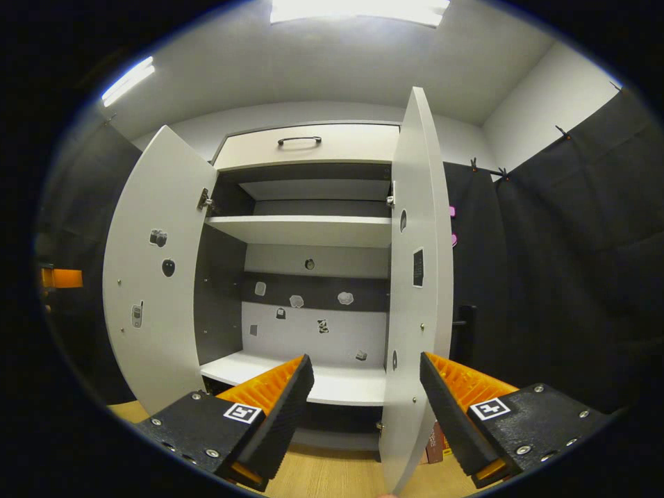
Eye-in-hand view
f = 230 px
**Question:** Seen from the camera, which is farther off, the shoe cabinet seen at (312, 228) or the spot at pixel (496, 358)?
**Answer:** the spot at pixel (496, 358)

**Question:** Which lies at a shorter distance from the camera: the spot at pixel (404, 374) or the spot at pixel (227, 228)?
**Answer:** the spot at pixel (404, 374)

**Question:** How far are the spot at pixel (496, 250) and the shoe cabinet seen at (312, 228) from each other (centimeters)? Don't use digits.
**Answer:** ninety-six centimetres

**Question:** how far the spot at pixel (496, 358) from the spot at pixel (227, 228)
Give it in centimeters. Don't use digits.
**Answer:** one hundred thirty-six centimetres

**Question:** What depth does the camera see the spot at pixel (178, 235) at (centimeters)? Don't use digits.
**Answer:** forty-six centimetres

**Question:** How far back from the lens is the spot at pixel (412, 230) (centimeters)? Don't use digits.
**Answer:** twenty-eight centimetres

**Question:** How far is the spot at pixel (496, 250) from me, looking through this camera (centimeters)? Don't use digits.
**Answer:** ninety-three centimetres

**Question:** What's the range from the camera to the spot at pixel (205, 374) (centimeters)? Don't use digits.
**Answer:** forty-seven centimetres

